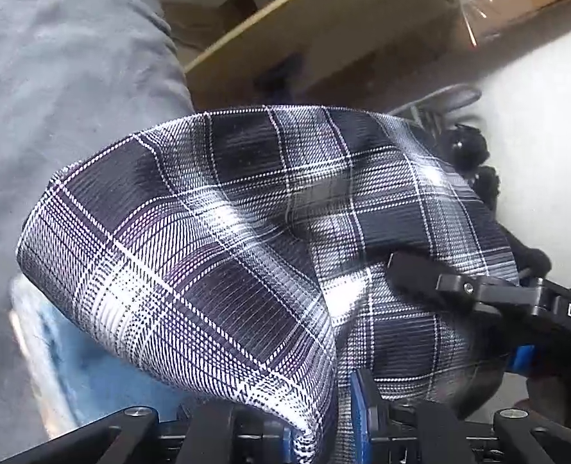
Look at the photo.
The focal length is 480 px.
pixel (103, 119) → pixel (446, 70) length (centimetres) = 97.4
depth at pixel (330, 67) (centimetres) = 124.0
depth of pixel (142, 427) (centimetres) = 8.5
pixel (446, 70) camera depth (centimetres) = 112.2
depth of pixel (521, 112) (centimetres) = 107.0
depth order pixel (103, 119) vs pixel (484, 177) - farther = pixel (484, 177)
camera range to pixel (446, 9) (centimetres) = 103.5
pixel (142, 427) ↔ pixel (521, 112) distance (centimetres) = 121.5
